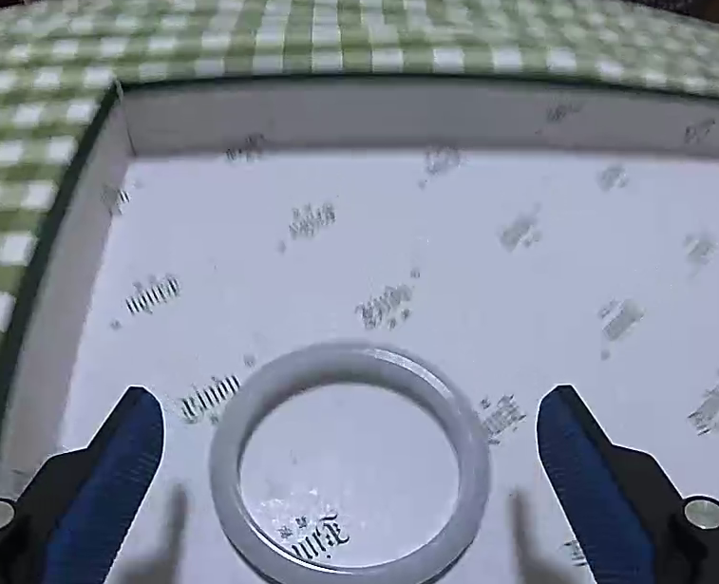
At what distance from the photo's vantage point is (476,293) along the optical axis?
17.9 centimetres

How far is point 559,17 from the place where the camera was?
359 millimetres

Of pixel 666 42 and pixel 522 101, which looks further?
pixel 666 42

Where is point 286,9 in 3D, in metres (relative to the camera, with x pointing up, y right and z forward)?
(0.164, -0.043, 0.311)

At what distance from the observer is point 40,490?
0.077 m

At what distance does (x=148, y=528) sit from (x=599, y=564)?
101mm

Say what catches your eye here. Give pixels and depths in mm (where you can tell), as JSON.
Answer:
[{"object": "white bangle", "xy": [350, 474]}, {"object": "shallow white box", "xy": [447, 127], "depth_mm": 213}]

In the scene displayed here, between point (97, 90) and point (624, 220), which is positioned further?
point (97, 90)

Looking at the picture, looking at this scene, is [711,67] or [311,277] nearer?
[311,277]

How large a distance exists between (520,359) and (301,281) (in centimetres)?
6.9

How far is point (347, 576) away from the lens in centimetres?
12.0

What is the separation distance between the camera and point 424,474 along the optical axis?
0.142 meters

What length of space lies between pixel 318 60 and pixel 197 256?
0.127 m

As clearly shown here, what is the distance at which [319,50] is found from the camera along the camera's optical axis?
26.3cm

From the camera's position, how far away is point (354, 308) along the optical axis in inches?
6.81

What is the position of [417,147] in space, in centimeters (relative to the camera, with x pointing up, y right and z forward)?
(5.5, 2.2, 22.0)

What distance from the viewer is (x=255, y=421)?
5.76 inches

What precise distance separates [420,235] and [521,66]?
11.7 cm
